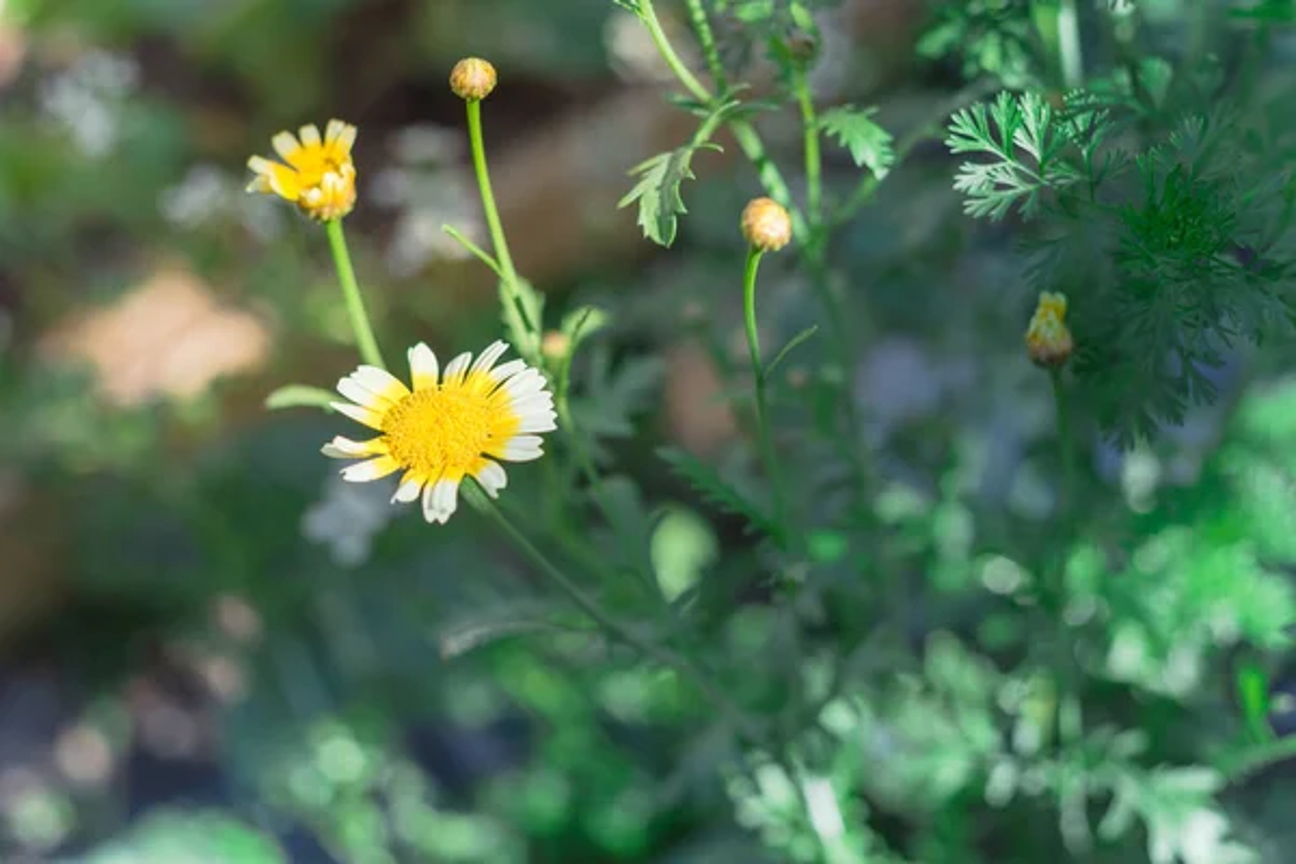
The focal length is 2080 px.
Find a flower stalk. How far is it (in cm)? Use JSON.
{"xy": [353, 297], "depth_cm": 46.4}
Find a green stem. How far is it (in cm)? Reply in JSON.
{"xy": [763, 392], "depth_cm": 45.8}
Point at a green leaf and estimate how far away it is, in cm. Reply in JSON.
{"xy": [670, 180], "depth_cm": 43.0}
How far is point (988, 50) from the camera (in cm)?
50.4
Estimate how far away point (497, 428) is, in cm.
43.0
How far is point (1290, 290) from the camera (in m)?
0.443
